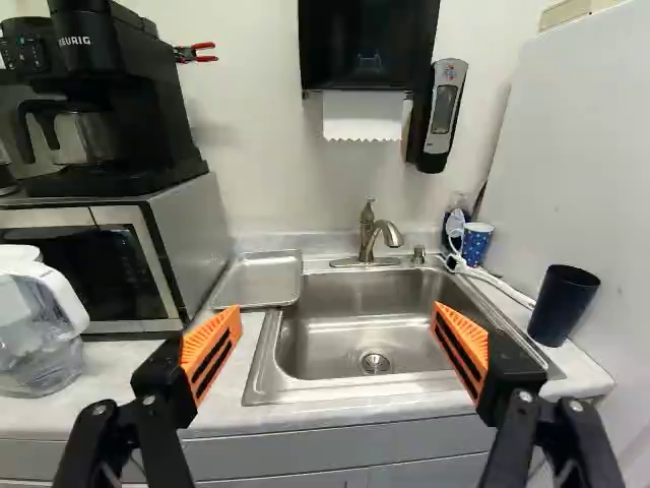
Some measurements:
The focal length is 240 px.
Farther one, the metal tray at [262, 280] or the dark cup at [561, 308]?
metal tray
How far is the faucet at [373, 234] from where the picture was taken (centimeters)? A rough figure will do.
76
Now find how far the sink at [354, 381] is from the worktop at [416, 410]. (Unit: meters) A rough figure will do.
0.12
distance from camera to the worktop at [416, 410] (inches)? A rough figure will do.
17
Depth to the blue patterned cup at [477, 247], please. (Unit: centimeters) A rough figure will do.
80
